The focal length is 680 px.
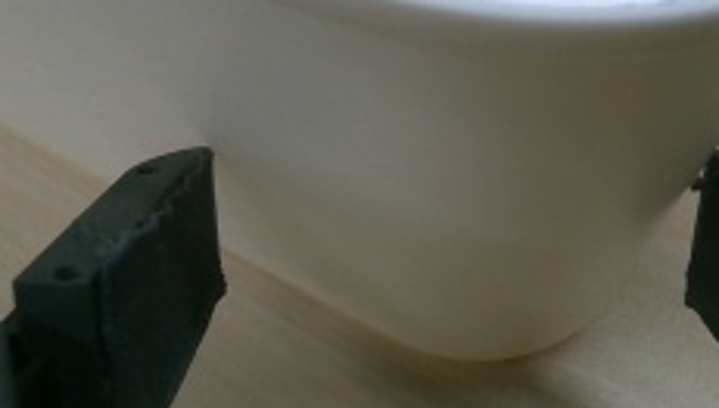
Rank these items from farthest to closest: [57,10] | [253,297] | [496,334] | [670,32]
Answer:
[253,297], [496,334], [57,10], [670,32]

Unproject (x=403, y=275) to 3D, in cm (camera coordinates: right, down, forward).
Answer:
(0.6, 1.0, 9.6)

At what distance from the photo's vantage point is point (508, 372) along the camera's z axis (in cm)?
13.4

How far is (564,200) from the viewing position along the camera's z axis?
2.89 inches

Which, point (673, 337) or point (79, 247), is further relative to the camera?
point (673, 337)

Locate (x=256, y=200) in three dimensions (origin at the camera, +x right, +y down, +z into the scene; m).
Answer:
(-0.015, -0.001, 0.100)

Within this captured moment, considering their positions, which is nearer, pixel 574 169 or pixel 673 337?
pixel 574 169

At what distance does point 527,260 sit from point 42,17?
7.1 cm

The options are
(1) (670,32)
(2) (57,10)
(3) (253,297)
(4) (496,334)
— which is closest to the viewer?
(1) (670,32)

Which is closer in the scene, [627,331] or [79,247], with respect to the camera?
[79,247]

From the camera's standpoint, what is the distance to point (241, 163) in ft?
0.306

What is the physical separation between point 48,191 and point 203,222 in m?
0.091

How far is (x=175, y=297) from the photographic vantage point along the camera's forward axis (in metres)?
0.080

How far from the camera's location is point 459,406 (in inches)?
5.19

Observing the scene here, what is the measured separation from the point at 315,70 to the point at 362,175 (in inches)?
0.63

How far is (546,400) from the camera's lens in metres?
0.131

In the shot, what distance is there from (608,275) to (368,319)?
5.4 cm

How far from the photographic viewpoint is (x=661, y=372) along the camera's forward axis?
133 mm

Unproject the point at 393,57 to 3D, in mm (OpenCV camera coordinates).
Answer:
(3, -14, 61)

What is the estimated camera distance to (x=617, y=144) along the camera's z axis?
0.217 feet

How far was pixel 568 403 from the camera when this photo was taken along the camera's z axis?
131 mm

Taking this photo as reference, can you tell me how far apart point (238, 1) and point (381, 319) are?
0.265 feet
